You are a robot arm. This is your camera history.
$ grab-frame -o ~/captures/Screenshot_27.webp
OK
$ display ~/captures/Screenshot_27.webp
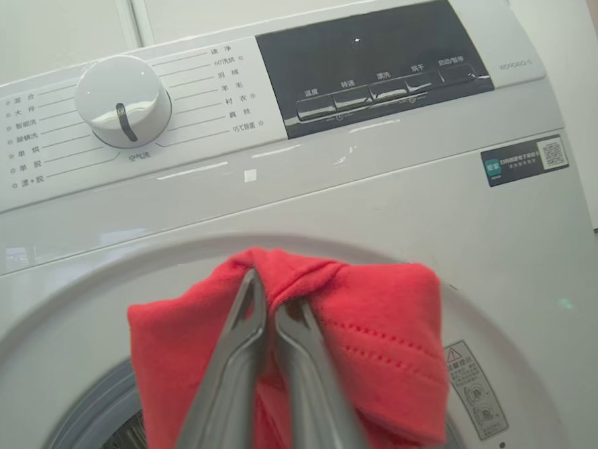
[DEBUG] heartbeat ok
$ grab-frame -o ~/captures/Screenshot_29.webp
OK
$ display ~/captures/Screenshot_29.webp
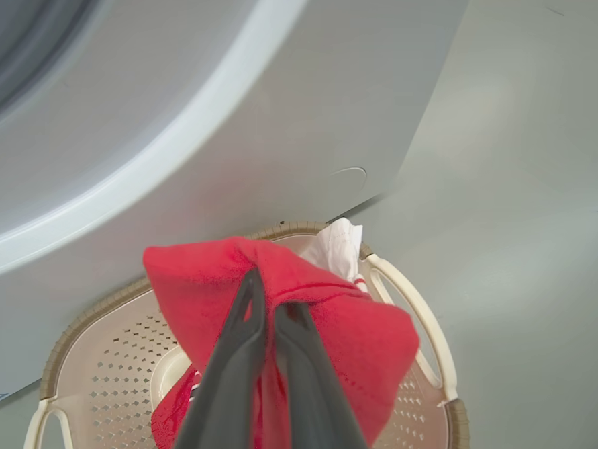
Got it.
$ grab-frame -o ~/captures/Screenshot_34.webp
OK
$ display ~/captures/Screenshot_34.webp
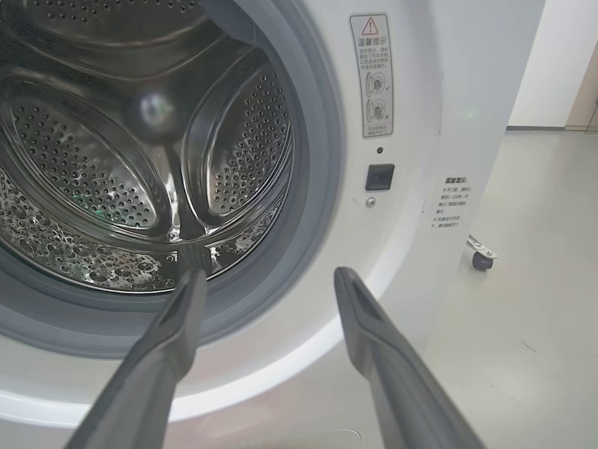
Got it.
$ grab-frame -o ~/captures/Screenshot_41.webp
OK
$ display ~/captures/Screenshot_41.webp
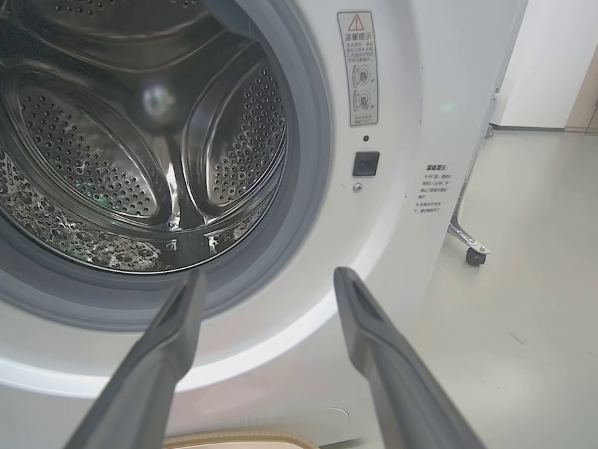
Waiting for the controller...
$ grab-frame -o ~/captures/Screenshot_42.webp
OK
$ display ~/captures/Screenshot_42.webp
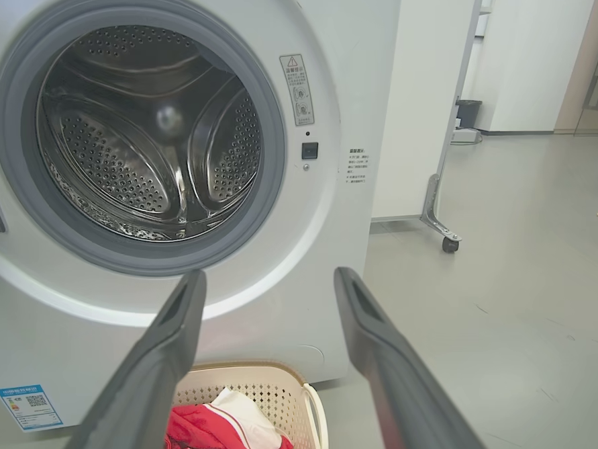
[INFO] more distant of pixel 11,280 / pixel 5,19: Pixel 11,280.
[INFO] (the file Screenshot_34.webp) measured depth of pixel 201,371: 289 millimetres.
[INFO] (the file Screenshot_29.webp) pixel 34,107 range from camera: 137 millimetres.
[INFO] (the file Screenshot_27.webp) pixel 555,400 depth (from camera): 201 millimetres.
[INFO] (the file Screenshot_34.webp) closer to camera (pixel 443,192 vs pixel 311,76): Pixel 311,76.
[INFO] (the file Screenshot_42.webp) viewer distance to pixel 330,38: 349 millimetres.
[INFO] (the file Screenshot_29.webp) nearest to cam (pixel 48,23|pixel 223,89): Pixel 48,23.
